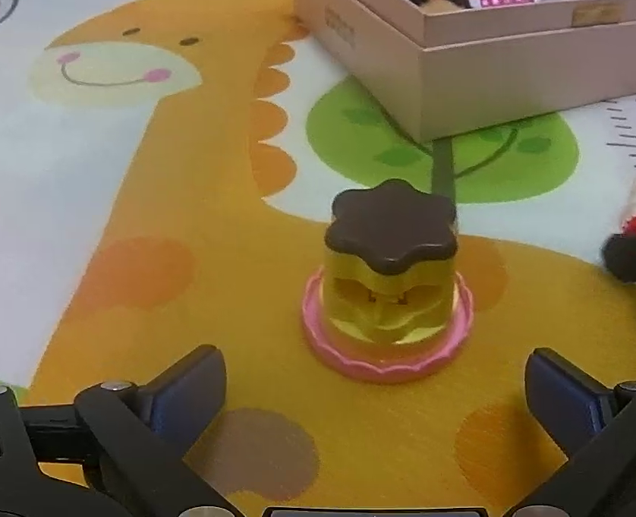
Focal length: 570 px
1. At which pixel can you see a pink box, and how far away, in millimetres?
x=493, y=59, 247 mm
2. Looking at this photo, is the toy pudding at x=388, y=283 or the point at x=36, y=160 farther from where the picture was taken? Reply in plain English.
The point at x=36, y=160 is further away.
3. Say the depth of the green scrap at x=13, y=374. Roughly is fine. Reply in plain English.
I'd need a view that shows the green scrap, and this one doesn't.
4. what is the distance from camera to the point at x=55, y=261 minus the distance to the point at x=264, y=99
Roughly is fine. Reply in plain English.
Depth difference is -81 mm.
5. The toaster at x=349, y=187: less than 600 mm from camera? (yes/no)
This photo doesn't show any toaster.
